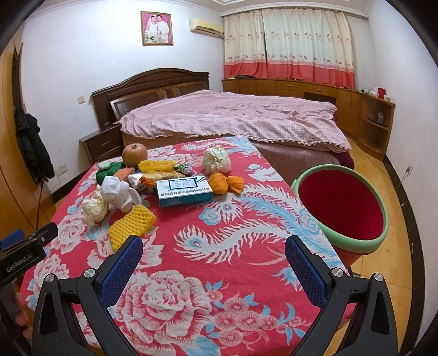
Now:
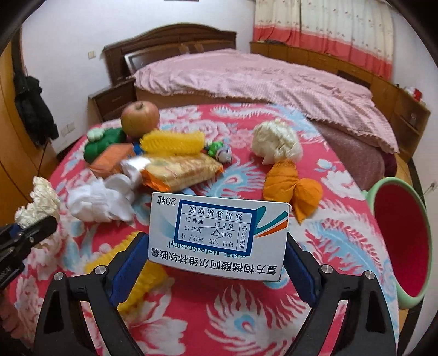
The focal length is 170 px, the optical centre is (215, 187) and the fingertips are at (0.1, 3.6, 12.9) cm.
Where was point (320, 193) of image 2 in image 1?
[243, 181]
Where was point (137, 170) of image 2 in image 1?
[137, 179]
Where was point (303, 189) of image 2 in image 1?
[231, 180]
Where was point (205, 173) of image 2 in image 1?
[174, 177]
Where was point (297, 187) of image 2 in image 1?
[227, 180]
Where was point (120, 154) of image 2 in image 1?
[127, 172]
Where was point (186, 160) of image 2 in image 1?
[164, 172]
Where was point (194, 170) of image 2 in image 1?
[168, 176]
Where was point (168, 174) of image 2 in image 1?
[154, 177]
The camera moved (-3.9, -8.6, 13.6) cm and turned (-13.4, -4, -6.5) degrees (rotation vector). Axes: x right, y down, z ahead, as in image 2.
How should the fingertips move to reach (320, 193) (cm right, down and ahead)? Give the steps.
Match in image 1: (243, 181)
Lens distortion: too large to triangulate
Depth ~ 15.9 cm
Right of the camera ~ 11.5 cm
Down from the camera ~ 0.7 cm
Offset = (right, down, depth) - fingertips = (11.5, 0.7, 15.9) - (0.1, 3.6, 12.9) = (11.4, -2.9, 3.0) cm
Would closing now pinch that exact spot? no
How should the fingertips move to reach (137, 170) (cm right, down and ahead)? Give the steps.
Match in image 1: (137, 179)
Lens distortion: small
Without the rotation = (137, 179) rotated by (13.4, 4, 6.5) degrees = (152, 130)
Disparity in y = 130 - 170 = -40 px
Pixels from centre = 130 - 187 = -57 px
Depth = (focal length * move down - pixels from centre * move ahead) / disparity = (170 * (-8.6) - (-57) * 13.6) / (-40) = (-1462 - (-775.2)) / (-40) = -686.8 / (-40) = 17.2 cm
Right of the camera ~ -8.4 cm
Down from the camera ~ -1.8 cm
Offset = (right, down, depth) - fingertips = (-8.4, -1.8, 17.2) - (0.1, 3.6, 12.9) = (-8.5, -5.4, 4.3) cm
Would closing now pinch that exact spot? no
